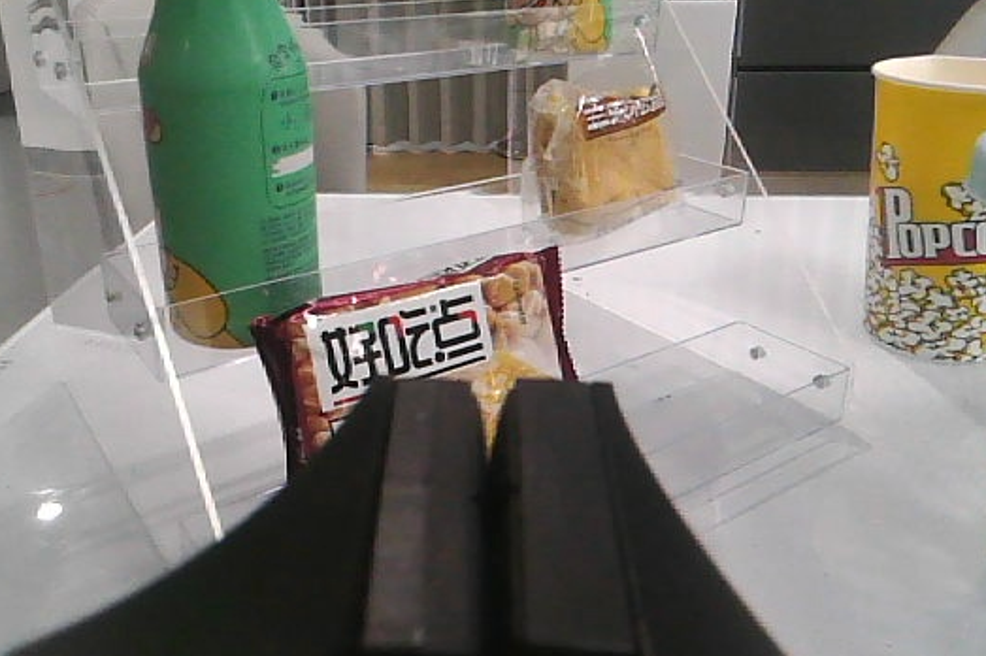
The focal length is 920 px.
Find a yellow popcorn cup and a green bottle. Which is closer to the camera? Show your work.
Yellow popcorn cup: at (941, 247), depth ≈ 56.0 cm
Green bottle: at (225, 98), depth ≈ 35.2 cm
Comparison: 35.2 < 56.0
Closer: green bottle
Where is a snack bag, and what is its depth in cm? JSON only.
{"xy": [481, 325], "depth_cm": 39.2}
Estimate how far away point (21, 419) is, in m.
0.529
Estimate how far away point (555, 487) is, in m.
0.089
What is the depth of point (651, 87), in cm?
50.0
